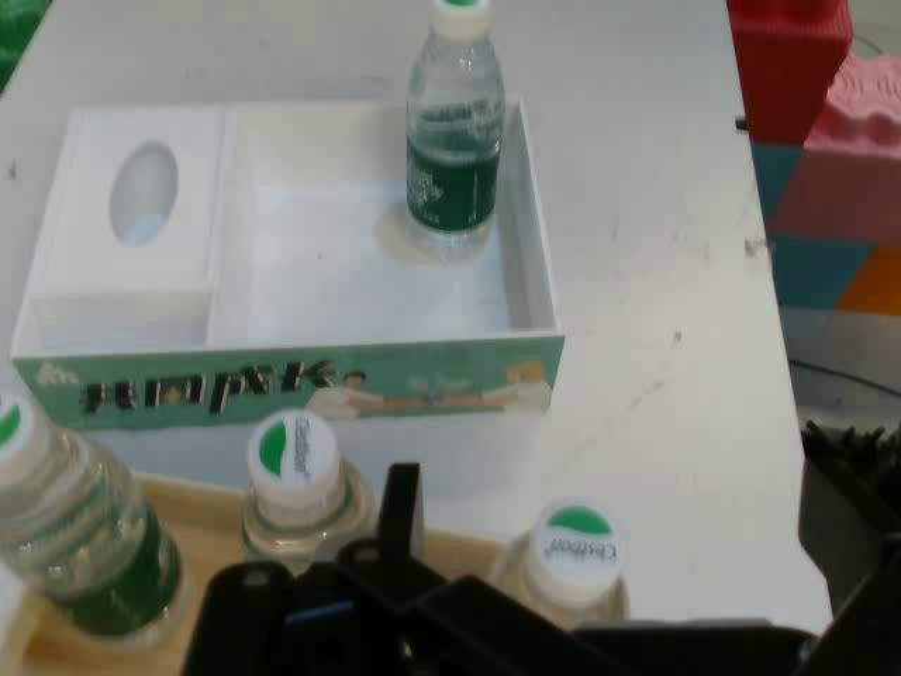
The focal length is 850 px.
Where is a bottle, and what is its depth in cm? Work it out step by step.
Location: (455, 95)
Endpoints: (407, 130), (501, 130)
Span in pixels = 501 − 407 = 94 px
Physical span ≈ 5.7 cm
Distance from the camera = focal length × physical span / span in pixels = 850 × 5.7 / 94 = 51.5 cm
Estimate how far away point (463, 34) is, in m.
0.46
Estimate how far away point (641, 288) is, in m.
0.59
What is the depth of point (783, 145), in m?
1.03
